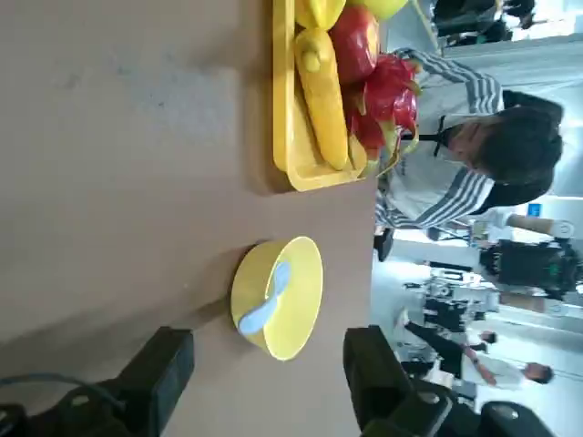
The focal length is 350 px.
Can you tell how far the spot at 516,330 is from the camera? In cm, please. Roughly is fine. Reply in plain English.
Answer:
The spot at 516,330 sits 635 centimeters from the camera.
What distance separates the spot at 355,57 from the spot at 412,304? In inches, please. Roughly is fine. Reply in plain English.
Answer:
The spot at 412,304 lies at a distance from the spot at 355,57 of about 242 inches.
